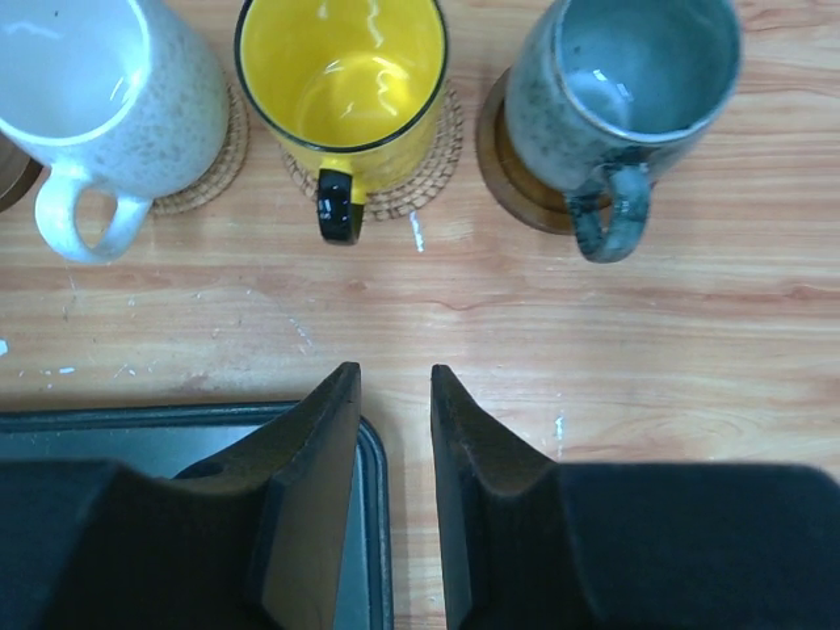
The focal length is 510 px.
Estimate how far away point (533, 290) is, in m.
0.300
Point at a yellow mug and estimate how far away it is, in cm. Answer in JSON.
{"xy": [343, 75], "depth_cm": 28.6}
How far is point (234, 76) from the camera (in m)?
0.298
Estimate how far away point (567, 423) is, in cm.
29.8
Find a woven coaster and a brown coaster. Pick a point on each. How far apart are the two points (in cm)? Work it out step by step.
Woven coaster: pixel (223, 171), depth ≈ 29.3 cm
Brown coaster: pixel (523, 196), depth ≈ 29.1 cm
Gap in the image plane ≈ 17.2 cm
Depth gap = 29.3 − 29.1 = 0.2 cm
Total distance = √(gap in the image plane² + depth gap²) = √(17.2² + 0.2²) = 17.2 cm
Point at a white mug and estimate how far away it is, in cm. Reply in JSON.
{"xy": [114, 92], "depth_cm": 27.7}
